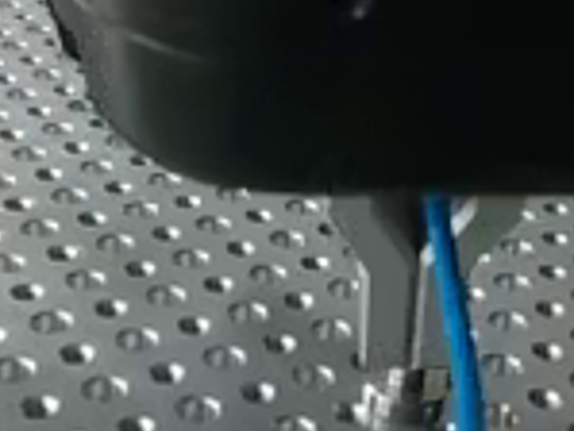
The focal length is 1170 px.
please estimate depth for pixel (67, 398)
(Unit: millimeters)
237 mm.
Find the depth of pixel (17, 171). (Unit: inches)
12.9 in.
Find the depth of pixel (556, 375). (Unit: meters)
0.261 m.
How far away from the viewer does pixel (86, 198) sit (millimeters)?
317 mm.
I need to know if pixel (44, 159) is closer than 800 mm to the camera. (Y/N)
Y.
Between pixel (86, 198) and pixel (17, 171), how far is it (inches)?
0.9 in.
